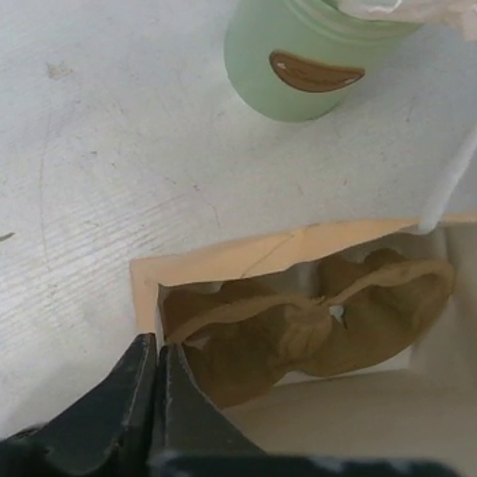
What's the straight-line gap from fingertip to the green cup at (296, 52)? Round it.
0.23 meters

